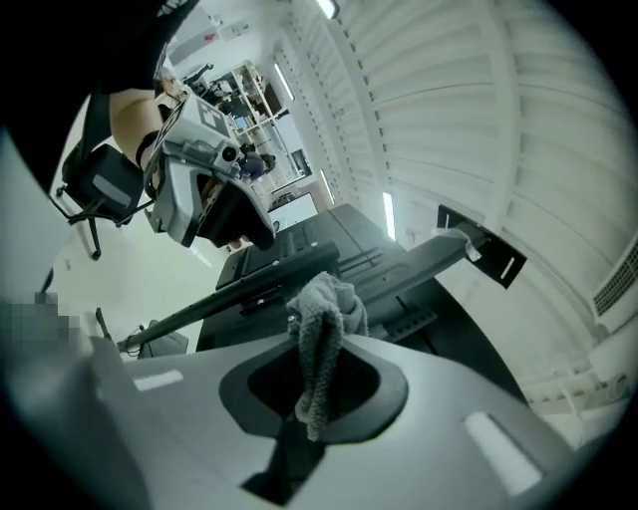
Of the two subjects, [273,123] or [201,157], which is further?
[273,123]

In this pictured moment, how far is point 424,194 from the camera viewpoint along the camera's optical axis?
161.1 cm

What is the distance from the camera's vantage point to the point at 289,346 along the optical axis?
0.078 meters

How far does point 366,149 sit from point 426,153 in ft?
4.474

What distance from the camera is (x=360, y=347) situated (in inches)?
2.95

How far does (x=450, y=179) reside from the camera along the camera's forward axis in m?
1.133

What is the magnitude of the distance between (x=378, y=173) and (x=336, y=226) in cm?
210.6

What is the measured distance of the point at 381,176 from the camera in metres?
2.176

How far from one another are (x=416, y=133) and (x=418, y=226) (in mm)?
1273

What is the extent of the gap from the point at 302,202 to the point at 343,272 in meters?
2.505

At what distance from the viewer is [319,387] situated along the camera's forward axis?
0.076 m

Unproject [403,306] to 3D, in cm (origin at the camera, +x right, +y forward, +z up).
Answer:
(18.2, 29.2, -11.3)

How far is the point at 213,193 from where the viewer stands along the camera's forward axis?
15.9 cm

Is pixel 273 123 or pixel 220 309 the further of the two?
pixel 273 123

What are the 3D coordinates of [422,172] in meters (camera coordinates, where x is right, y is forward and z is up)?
(1.224, 1.459, 0.963)

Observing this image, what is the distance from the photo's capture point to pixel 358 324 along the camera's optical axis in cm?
10.9

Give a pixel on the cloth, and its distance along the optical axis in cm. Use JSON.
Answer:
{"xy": [322, 339], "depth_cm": 8.3}

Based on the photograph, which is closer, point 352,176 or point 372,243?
point 372,243
